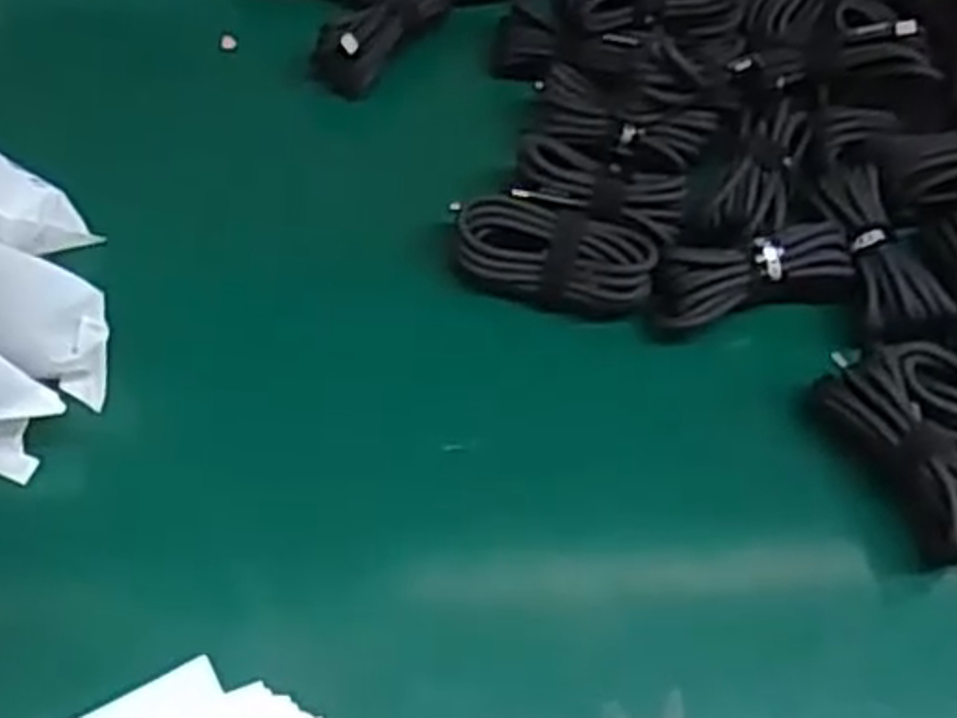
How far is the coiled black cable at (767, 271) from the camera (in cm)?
44.6
